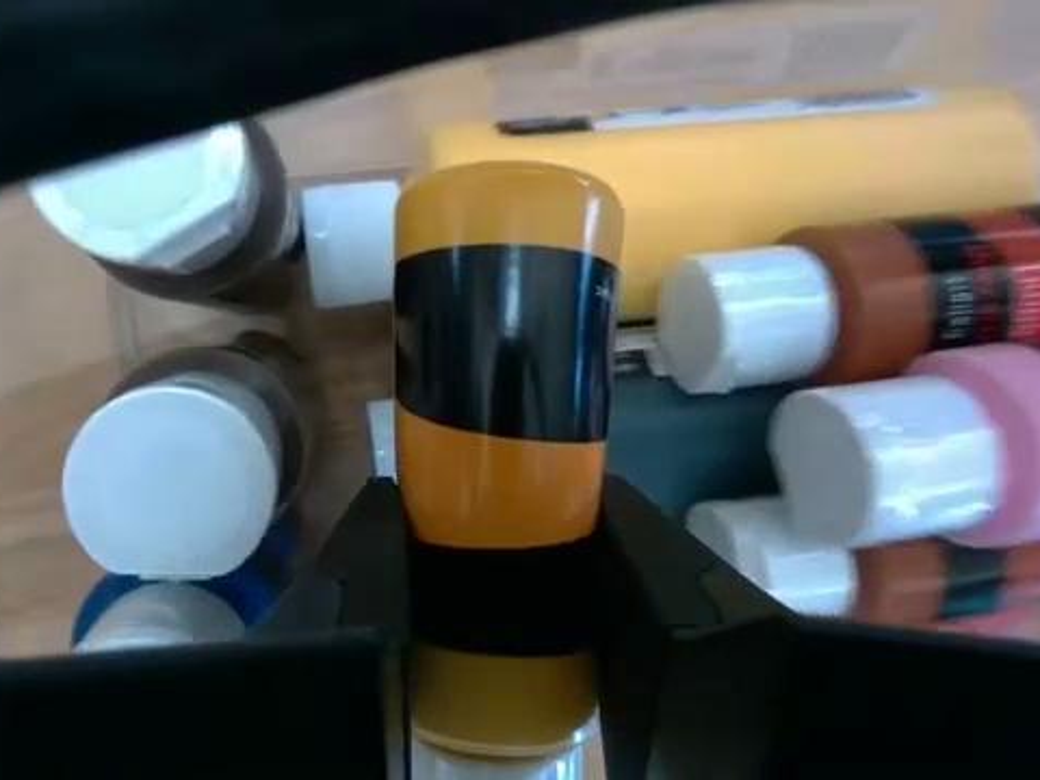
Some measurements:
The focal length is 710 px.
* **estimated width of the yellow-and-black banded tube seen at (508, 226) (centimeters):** 2.7
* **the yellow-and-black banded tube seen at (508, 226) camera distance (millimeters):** 83
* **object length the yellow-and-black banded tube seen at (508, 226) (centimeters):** 4.6
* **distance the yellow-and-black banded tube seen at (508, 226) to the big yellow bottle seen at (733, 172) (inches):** 3.2
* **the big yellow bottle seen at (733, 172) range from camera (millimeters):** 140
